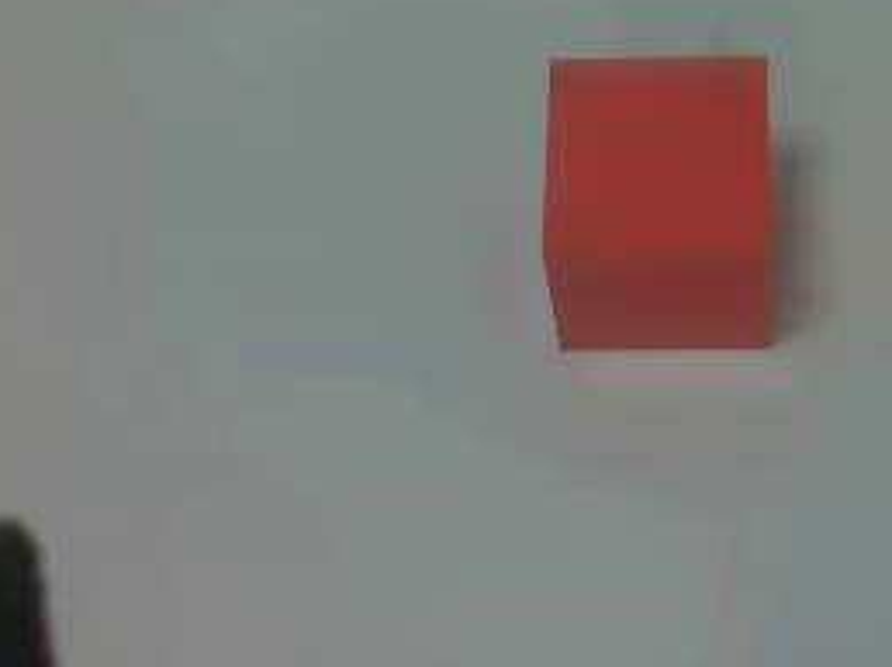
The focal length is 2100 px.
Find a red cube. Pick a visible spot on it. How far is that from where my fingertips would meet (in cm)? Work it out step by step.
Where the fingertips would meet: at (732, 592), depth ≈ 12.0 cm
Red cube: at (662, 143), depth ≈ 37.5 cm
Forward = object depth - fingertip depth = 37.5 - 12.0 = 25.5 cm
Right of the fingertips ≈ -0.7 cm
Down from the fingertips ≈ -1.7 cm
Straight-line distance = √(forward² + right² + down²) = √(25.5² + (-0.7)² + (-1.7)²) = 25.6 cm
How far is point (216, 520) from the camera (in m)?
0.376
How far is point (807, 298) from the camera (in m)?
0.400
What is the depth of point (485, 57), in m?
0.435
